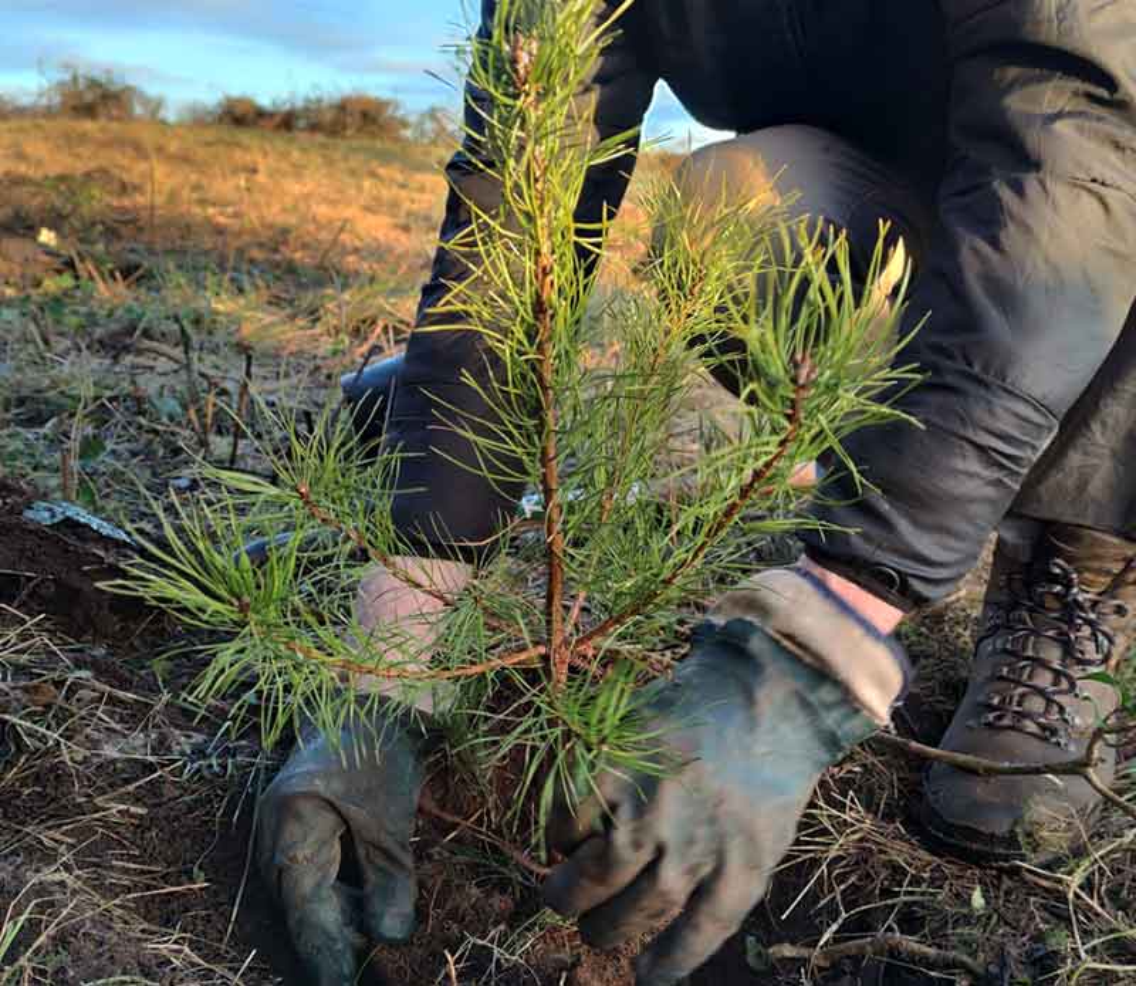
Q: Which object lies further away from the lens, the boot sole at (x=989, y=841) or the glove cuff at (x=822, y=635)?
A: the boot sole
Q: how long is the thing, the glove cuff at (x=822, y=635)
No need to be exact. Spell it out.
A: eleven centimetres
